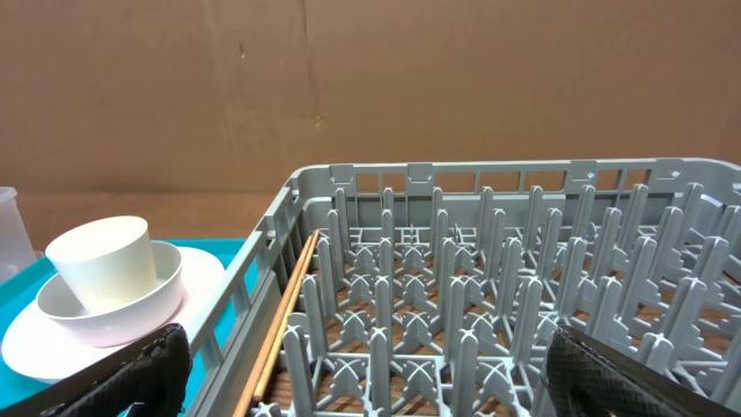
* **the large white plate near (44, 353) from gripper fingertips:** 36 cm.
* **the white bowl near (109, 329) lateral side relative to the gripper:** Left.
* **the beige cup offset from gripper (L/R):** Left by 22 cm.
* **the beige cup camera distance:** 31 cm.
* **the thin wooden stick near (284, 311) offset from gripper (L/R):** Left by 8 cm.
* **the white bowl near (109, 329) approach depth from the gripper tips:** 17 cm.
* **forward distance from the jaw tips along the gripper's axis to the thin wooden stick near (284, 311):** 19 cm.
